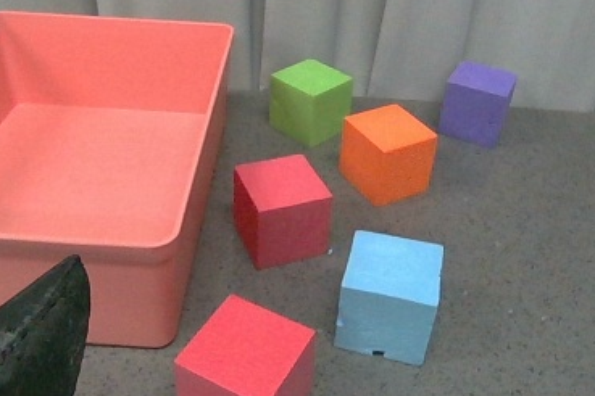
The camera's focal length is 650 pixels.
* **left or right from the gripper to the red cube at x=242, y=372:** left
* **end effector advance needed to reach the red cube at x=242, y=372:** 16.7 centimeters
